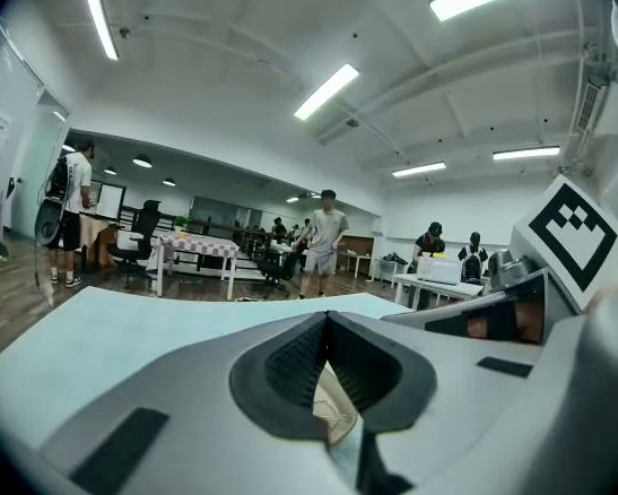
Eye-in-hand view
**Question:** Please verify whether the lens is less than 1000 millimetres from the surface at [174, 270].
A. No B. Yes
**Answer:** A.

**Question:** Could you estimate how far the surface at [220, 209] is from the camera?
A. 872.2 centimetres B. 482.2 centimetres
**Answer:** B.

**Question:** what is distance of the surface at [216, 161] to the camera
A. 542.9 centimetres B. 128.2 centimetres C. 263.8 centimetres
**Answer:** C.

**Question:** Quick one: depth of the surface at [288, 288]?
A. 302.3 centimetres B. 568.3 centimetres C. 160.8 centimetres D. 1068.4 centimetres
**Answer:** A.

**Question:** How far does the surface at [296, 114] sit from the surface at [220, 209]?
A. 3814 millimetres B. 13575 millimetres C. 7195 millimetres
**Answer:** A.

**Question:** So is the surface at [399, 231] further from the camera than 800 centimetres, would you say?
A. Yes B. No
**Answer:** B.

